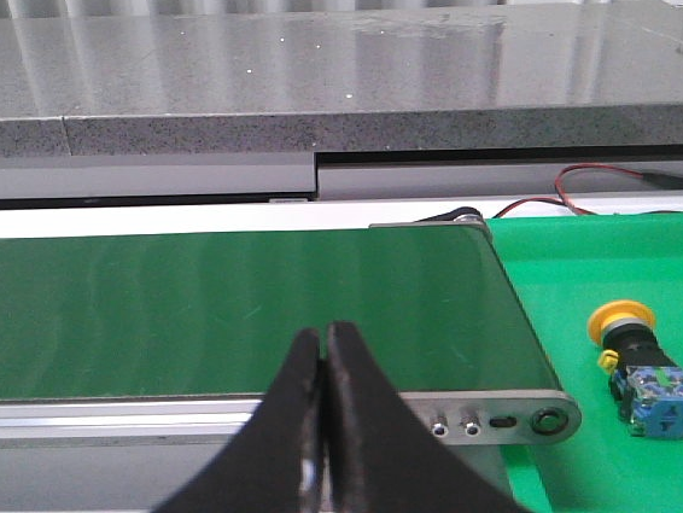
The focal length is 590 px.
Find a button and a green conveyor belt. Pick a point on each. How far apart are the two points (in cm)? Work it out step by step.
Button: pixel (640, 366), depth: about 32.1 cm
Green conveyor belt: pixel (216, 309), depth: about 31.9 cm
Offset across the image: about 22.9 cm
Depth offset = 32.1 - 31.9 = 0.2 cm
Distance = sqrt(offset across the image^2 + depth offset^2) = sqrt(22.9^2 + 0.2^2) = 22.9 cm
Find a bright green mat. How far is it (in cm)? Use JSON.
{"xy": [613, 261], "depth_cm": 46.7}
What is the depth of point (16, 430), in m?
0.267
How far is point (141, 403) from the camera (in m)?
0.263
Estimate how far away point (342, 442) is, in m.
0.081
